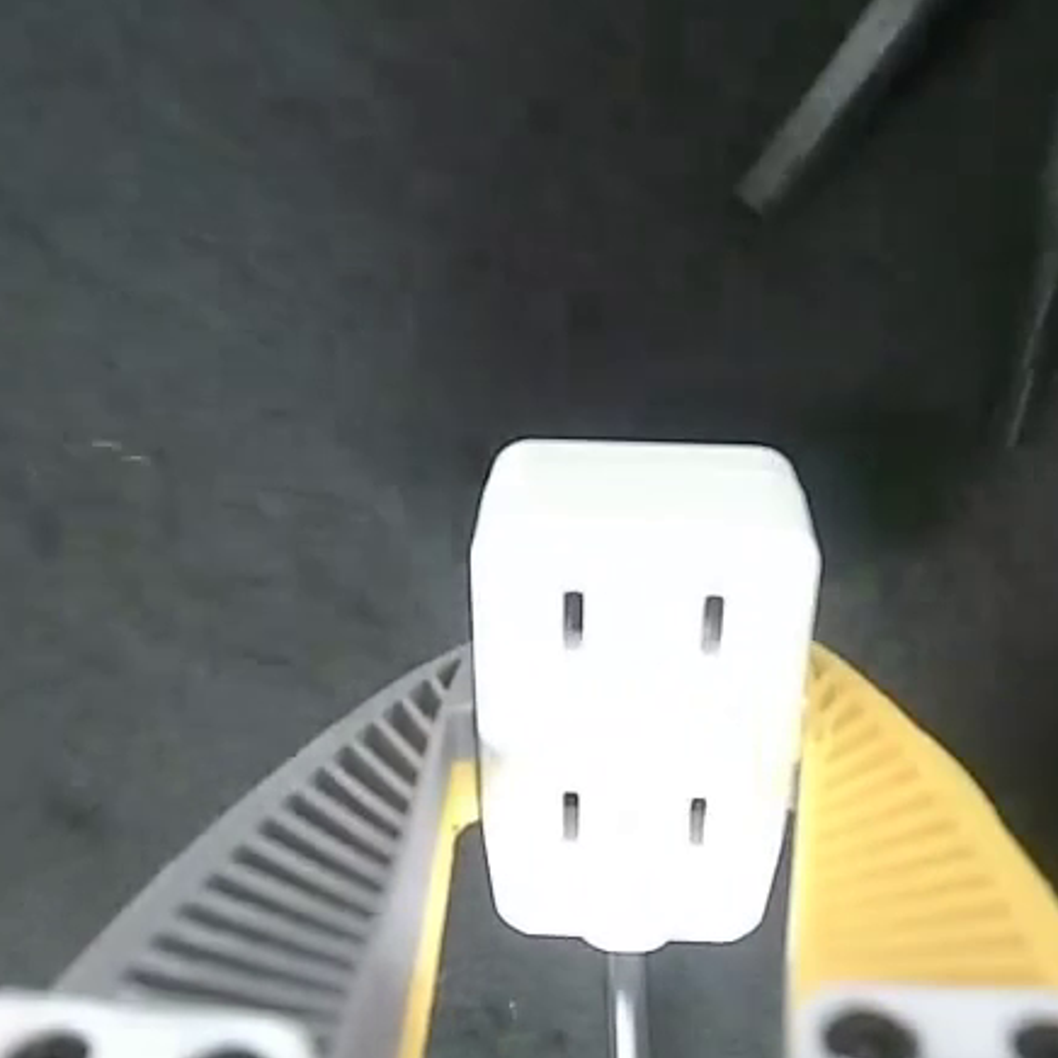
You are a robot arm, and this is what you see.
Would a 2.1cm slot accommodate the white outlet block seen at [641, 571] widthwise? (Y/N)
N
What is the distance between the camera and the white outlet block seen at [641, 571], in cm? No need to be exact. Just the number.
11
